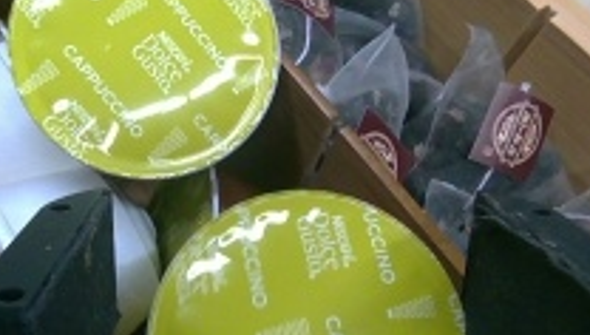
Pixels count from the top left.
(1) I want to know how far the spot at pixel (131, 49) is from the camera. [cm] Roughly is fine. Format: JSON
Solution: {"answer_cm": 12}
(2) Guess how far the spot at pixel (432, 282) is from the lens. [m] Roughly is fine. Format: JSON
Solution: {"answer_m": 0.09}
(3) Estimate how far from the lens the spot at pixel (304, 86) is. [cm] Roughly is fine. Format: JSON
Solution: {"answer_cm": 13}
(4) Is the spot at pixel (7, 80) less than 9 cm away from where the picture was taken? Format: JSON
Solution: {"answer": false}
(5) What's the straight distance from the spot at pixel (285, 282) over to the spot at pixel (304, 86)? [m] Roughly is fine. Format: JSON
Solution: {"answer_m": 0.05}
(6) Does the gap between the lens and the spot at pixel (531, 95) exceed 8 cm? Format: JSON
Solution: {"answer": true}
